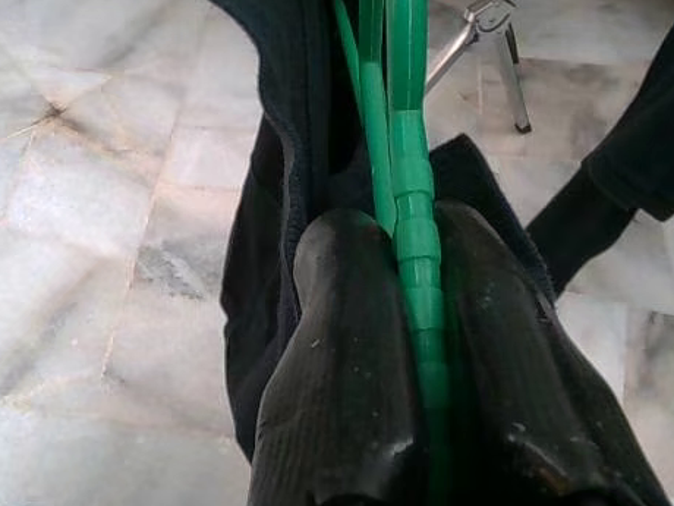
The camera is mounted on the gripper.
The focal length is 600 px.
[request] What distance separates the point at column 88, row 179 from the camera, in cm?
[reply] Its depth is about 95.8 cm.
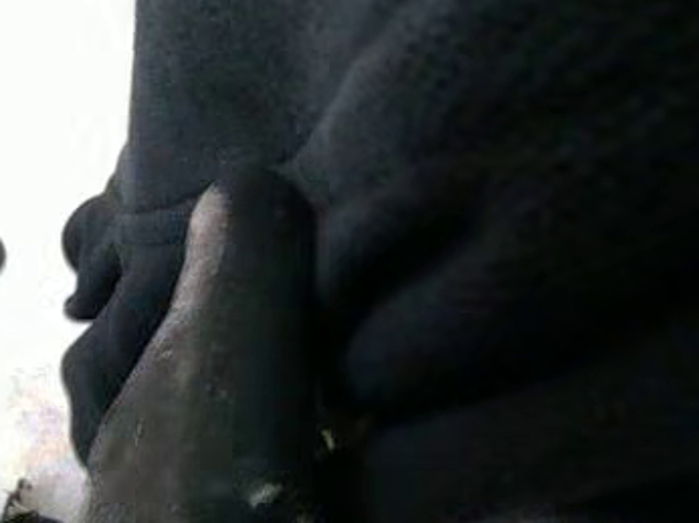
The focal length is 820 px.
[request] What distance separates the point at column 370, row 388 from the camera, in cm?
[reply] Its depth is about 6.7 cm.
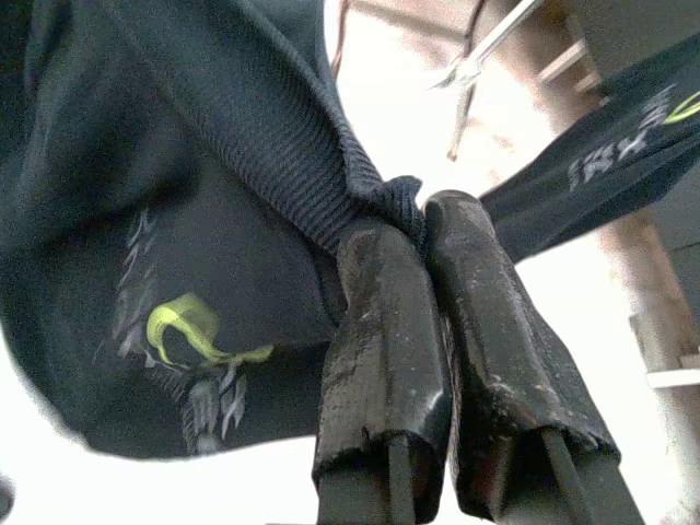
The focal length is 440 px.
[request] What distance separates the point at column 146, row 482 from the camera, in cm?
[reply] Its depth is about 66.3 cm.
